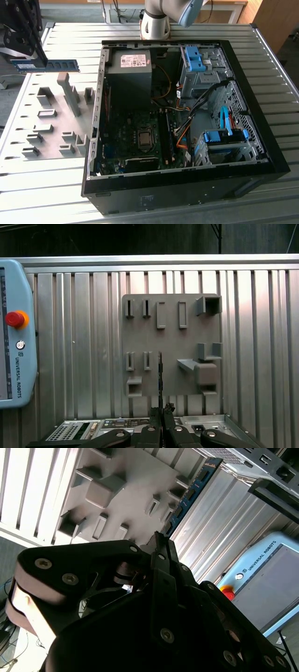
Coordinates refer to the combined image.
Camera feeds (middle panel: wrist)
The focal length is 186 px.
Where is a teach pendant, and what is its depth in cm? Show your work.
Position in the image: (13, 340)
Edges: (18, 262), (18, 407)
Apparent size = 407 − 262 = 145 px
Physical size ≈ 28.6 cm
Depth = focal length × physical size / apparent size = 186 × 28.6 / 145 = 36.7 cm
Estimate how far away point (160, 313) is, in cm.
38.5
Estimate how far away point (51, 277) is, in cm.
39.4
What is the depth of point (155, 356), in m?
0.392
